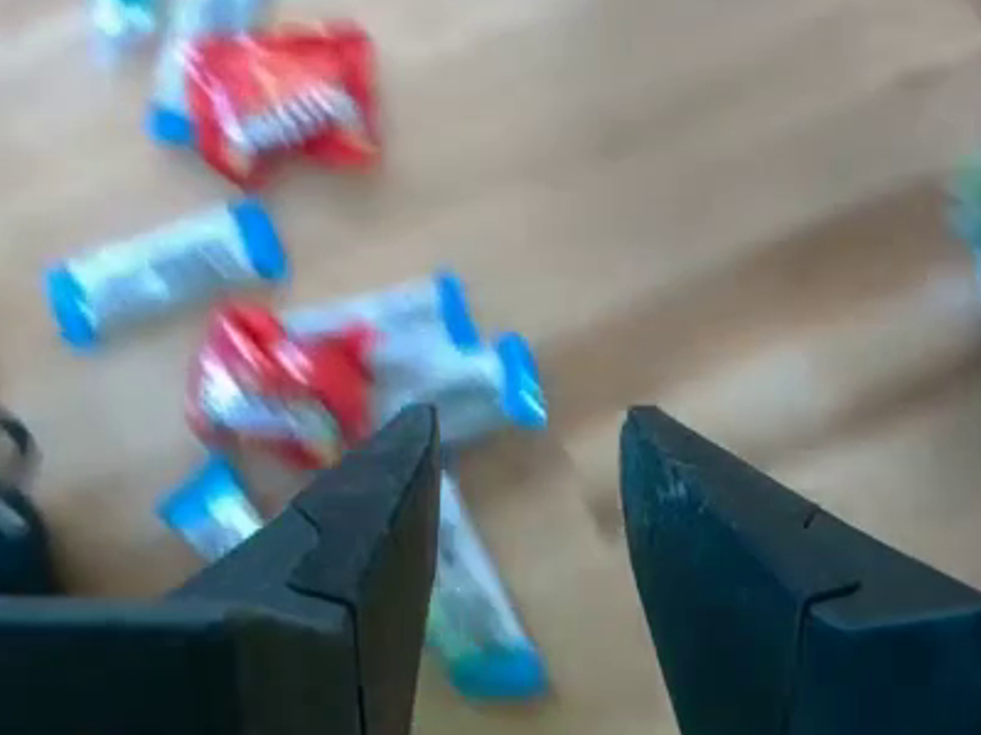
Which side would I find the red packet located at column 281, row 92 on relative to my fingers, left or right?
left
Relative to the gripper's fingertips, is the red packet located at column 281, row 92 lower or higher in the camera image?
higher
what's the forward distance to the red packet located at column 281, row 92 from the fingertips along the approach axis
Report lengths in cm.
25.6
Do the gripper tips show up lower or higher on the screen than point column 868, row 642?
higher
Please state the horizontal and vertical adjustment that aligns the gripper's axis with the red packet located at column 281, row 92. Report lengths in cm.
9.0 left; 2.6 up
